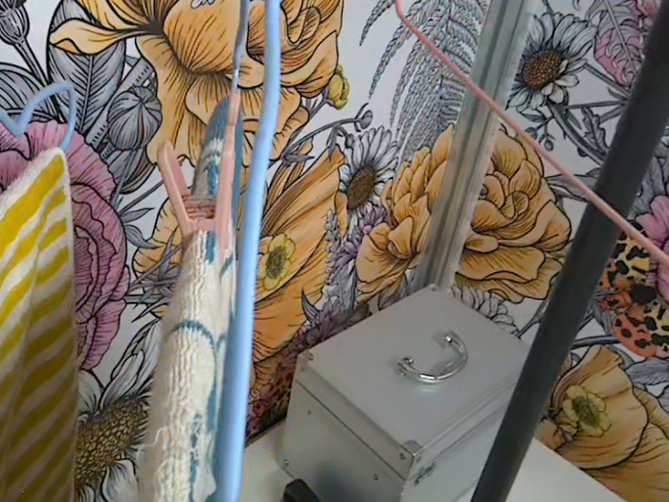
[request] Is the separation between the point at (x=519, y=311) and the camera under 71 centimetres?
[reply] no
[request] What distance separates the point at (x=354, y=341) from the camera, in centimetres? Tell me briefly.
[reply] Around 76.7 centimetres.
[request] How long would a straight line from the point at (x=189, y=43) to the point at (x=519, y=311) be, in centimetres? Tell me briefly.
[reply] 64.0 centimetres or so.
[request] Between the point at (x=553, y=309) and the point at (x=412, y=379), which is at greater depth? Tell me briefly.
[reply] The point at (x=412, y=379) is deeper.
